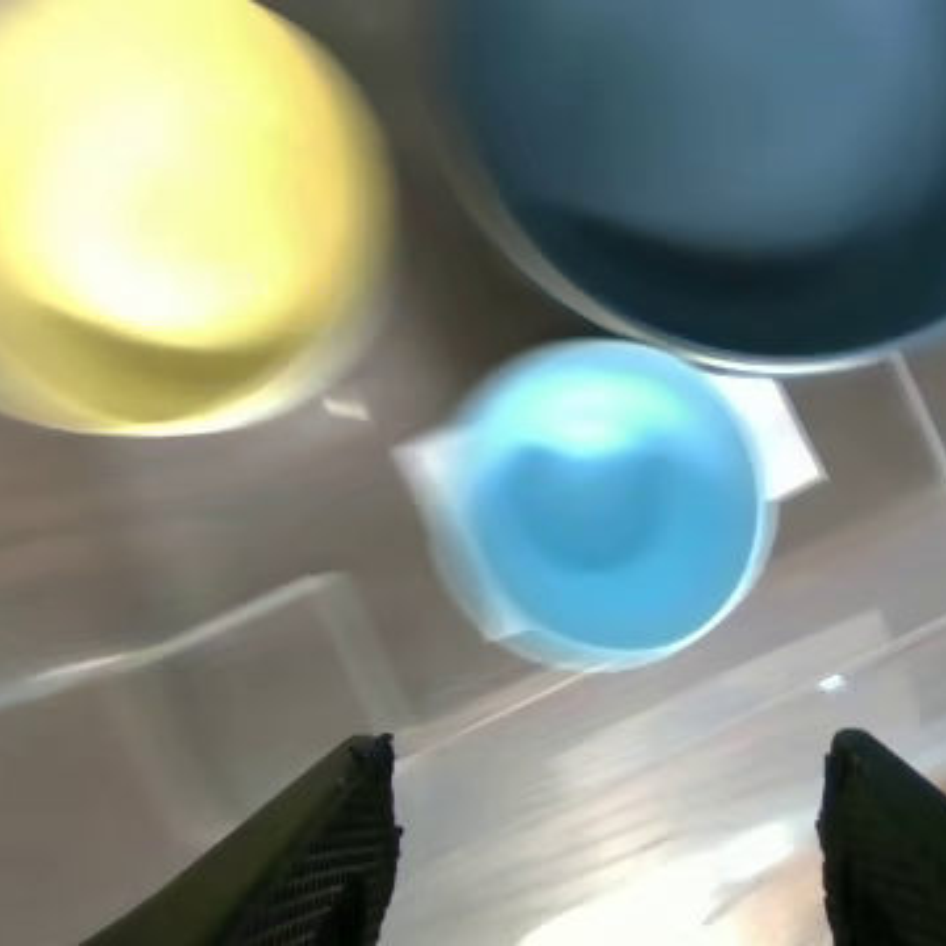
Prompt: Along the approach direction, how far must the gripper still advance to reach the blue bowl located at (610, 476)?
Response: 7 inches

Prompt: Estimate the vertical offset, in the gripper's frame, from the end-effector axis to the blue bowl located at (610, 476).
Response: down by 2 inches

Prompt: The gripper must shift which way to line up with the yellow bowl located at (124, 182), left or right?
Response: left

